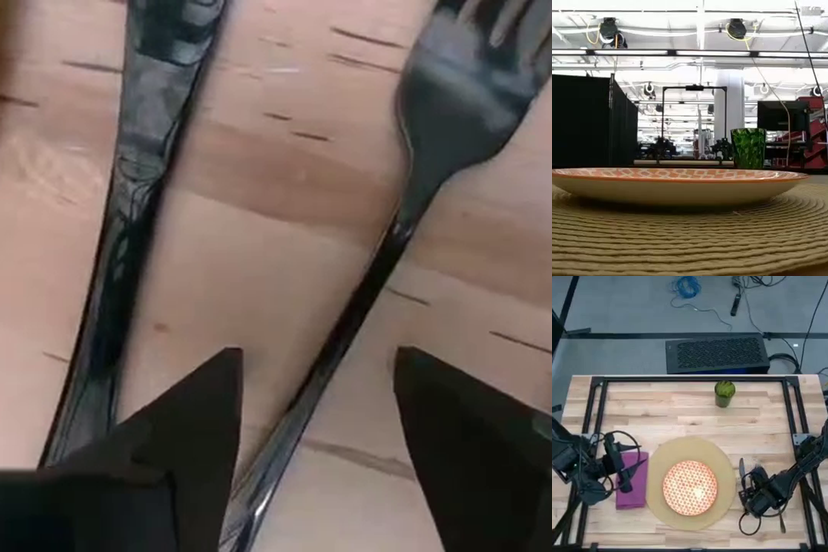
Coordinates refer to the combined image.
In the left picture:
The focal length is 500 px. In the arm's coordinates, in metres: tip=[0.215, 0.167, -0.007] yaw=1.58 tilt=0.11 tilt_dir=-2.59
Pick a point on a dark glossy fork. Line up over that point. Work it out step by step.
Dark glossy fork: at (422, 200)
Going straight down, the gripper lands at: (316, 354)
Gap right in the image ≈ 0.021 m
Gap up in the image ≈ 0.036 m
Image right, in the arm's axes = (cos(yaw), sin(yaw)) = (cos(1.58), sin(1.58)) = (-0.009, 1.000)
Image up, in the arm's axes = (-sin(yaw), cos(yaw)) = (-1.000, -0.009)
Move = gap right × image right + gap up × image up = 0.021 × (-0.009, 1.000) + 0.036 × (-1.000, -0.009) = (-0.036, 0.021) m
Target = tip + move = (0.215, 0.167) + (-0.036, 0.021) = (0.179, 0.188) m
Length of the move = √((-0.036)² + 0.021²) = 0.042 m
Lined up before the move (within 0.02 m)? 0.042 ≥ 0.02, so no
